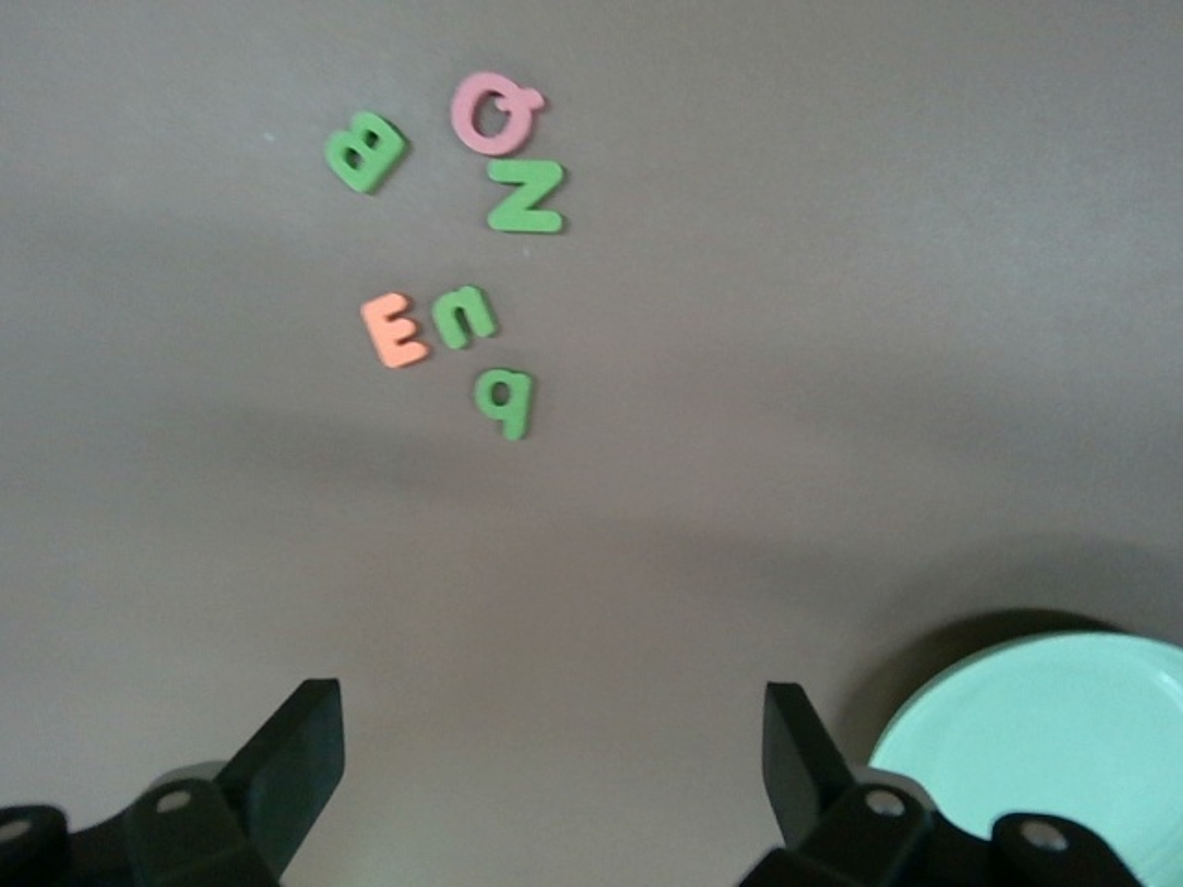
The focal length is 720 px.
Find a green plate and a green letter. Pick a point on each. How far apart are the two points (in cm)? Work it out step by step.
Green plate: at (1061, 725), depth ≈ 36.6 cm
Green letter: at (511, 407), depth ≈ 34.0 cm
Gap across the image ≈ 32.4 cm
Depth gap = 36.6 − 34.0 = 2.6 cm
Straight-line distance = √(gap across the image² + depth gap²) = √(32.4² + 2.6²) = 32.5 cm
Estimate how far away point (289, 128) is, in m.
0.32
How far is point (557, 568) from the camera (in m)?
0.37
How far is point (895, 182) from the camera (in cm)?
30.8
